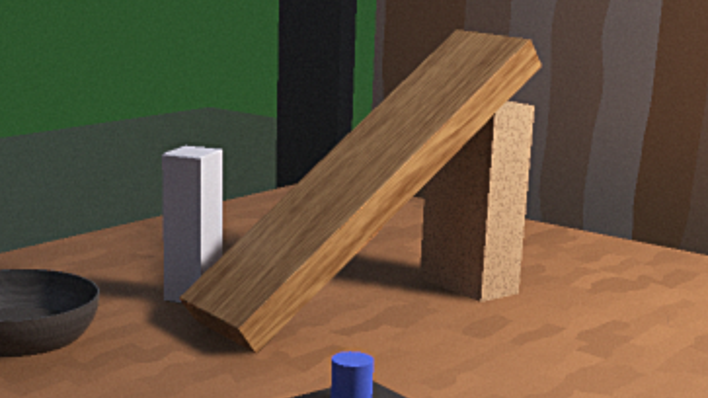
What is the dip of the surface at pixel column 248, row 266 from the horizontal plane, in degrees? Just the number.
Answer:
35
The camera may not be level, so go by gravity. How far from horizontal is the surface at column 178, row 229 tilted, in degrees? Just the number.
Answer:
90
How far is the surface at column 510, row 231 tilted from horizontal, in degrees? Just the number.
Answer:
90
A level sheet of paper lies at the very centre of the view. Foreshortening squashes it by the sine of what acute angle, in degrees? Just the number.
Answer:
13
